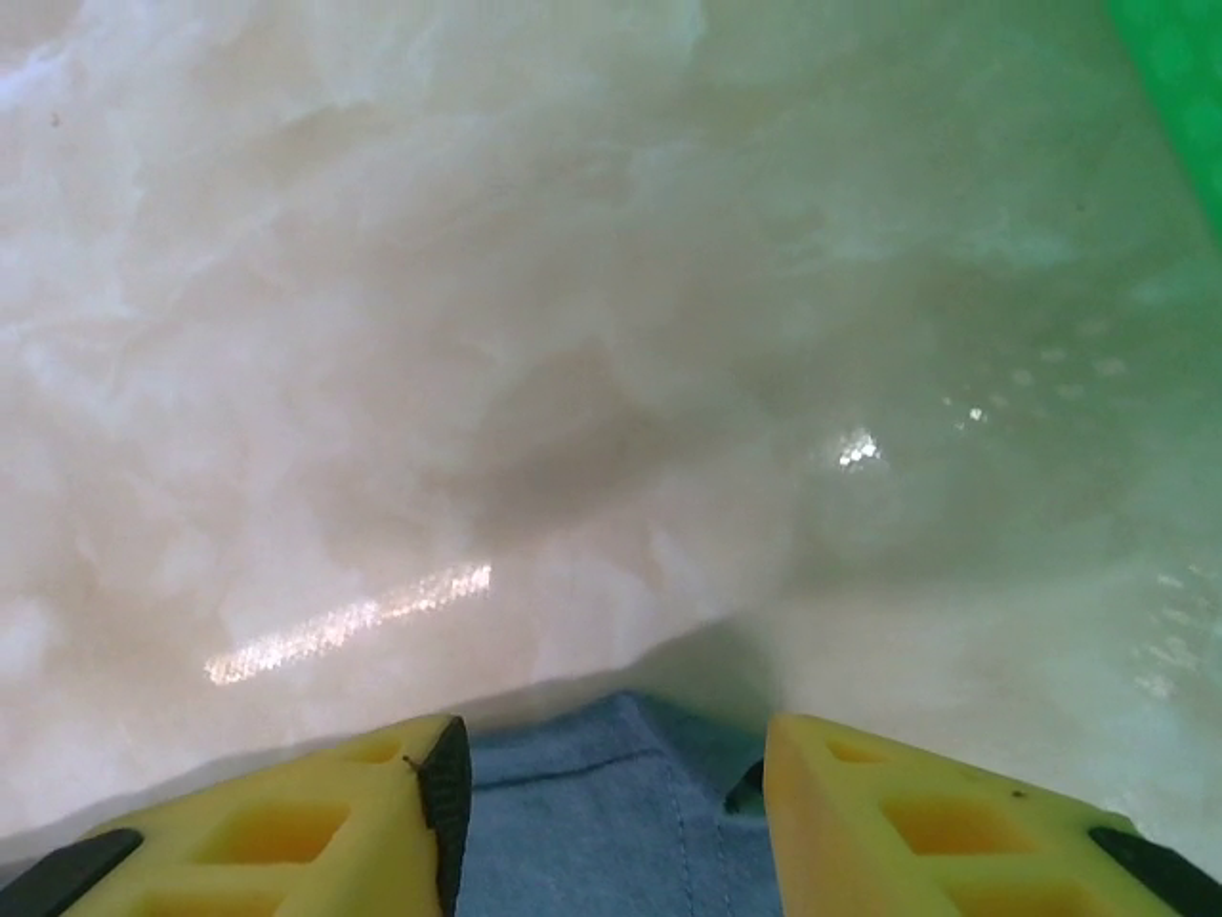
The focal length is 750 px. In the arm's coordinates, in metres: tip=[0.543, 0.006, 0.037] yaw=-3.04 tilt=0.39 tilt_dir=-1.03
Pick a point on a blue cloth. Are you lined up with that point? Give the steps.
Blue cloth: at (600, 820)
Going straight down, the gripper lands at: (641, 677)
Error right in the picture ≈ -0.008 m
Error up in the picture ≈ -0.024 m
Picture right, in the arm's axes = (cos(yaw), sin(yaw)) = (cos(-3.04), sin(-3.04)) = (-0.995, -0.101)
Picture up, in the arm's axes = (-sin(yaw), cos(yaw)) = (0.101, -0.995)
Move = error right * picture right + error up * picture up = -0.008 * (-0.995, -0.101) + (-0.024) * (0.101, -0.995) = (0.006, 0.025) m
Goal = tip + move = (0.543, 0.006) + (0.006, 0.025) = (0.549, 0.031) m
Length of the move = sqrt(0.006^2 + 0.025^2) = 0.026 m
Lined up (within 0.02 m)? 0.026 >= 0.02, so no
